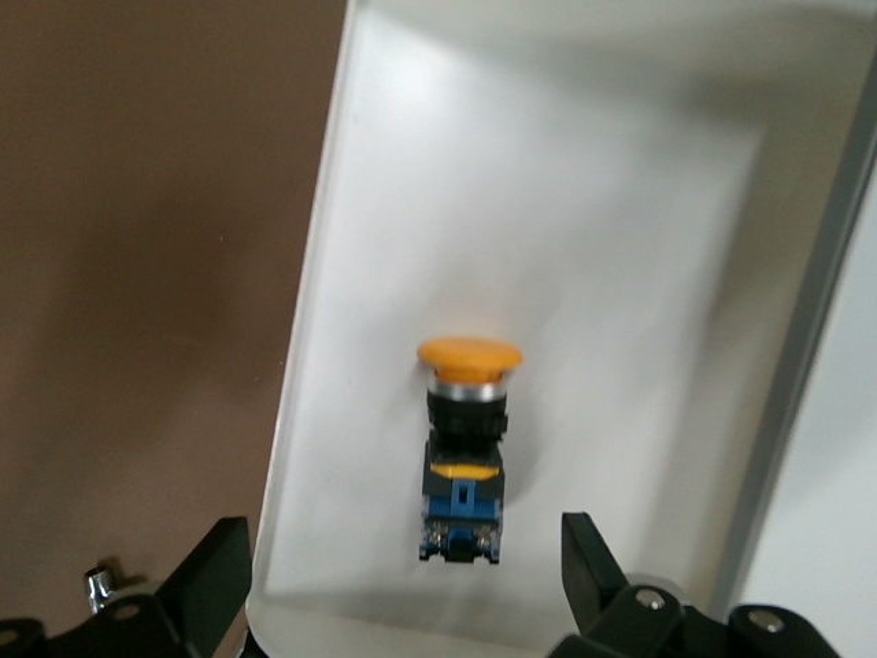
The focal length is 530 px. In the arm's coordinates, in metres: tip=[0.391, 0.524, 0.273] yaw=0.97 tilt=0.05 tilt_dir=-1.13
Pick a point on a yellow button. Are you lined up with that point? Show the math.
Yellow button: pixel (461, 359)
Going straight down, the gripper lands at: (418, 450)
Error right in the image ≈ 0.017 m
Error up in the image ≈ 0.043 m
Image right, in the arm's axes = (cos(yaw), sin(yaw)) = (cos(0.97), sin(0.97)) = (0.565, 0.825)
Image up, in the arm's axes = (-sin(yaw), cos(yaw)) = (-0.825, 0.565)
Move = error right · image right + error up · image up = 0.017 · (0.565, 0.825) + 0.043 · (-0.825, 0.565) = (-0.026, 0.038) m
New position = tip + move = (0.391, 0.524) + (-0.026, 0.038) = (0.365, 0.562) m
Distance to move = √((-0.026)² + 0.038²) = 0.046 m
Lined up (within 0.02 m)? 0.046 ≥ 0.02, so no
